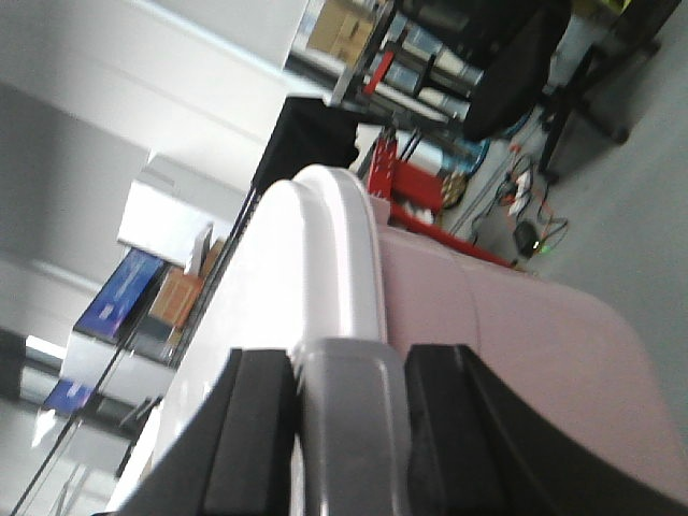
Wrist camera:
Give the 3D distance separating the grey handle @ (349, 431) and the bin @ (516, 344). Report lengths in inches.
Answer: Estimated: 6.5 in.
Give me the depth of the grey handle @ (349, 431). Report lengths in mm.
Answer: The depth is 98 mm.
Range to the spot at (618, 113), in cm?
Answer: Roughly 190.6 cm.
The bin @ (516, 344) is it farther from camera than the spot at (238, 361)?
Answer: Yes.
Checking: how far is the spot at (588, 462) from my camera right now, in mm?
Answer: Its depth is about 76 mm.
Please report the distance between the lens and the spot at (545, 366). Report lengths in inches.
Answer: It's about 9.8 in away.
